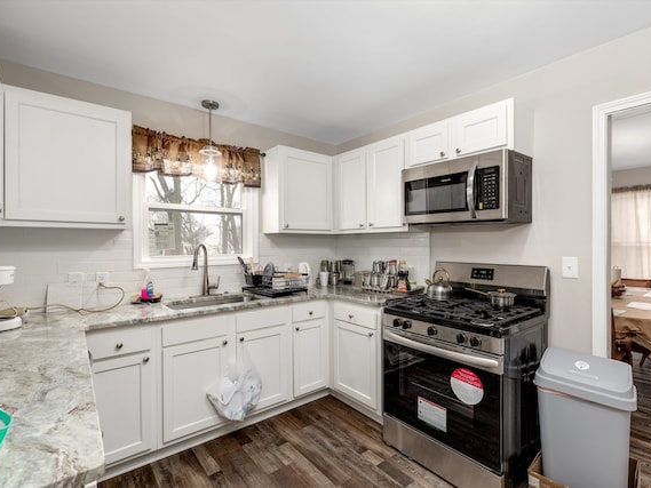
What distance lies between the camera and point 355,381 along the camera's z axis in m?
2.66

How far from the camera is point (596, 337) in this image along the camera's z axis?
2002 millimetres

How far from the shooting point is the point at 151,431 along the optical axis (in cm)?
209

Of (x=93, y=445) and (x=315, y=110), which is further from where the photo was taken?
(x=315, y=110)

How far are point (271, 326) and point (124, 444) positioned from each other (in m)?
1.10

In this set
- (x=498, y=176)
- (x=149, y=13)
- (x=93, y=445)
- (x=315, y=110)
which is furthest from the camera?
(x=315, y=110)

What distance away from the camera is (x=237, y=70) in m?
2.31

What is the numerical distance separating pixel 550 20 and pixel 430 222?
1.30 metres

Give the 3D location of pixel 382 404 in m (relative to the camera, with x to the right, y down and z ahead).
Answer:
(0.41, 1.13, 2.41)

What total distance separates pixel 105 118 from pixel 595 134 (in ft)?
9.95

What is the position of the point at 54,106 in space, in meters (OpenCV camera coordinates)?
(-1.61, -0.81, 2.07)

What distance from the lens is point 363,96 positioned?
2699 millimetres

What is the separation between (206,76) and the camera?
2385 mm

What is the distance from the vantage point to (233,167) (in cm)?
304

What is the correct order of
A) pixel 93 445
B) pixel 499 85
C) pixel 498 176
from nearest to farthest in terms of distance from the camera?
pixel 93 445
pixel 498 176
pixel 499 85

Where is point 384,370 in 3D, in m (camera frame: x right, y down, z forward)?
(0.41, 0.87, 2.34)

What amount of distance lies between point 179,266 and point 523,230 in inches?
102

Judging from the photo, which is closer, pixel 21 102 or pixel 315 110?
pixel 21 102

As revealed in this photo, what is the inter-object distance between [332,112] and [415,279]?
165 centimetres

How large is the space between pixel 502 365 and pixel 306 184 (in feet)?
7.32

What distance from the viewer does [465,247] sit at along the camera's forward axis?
2.66 m

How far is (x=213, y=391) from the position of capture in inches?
90.7
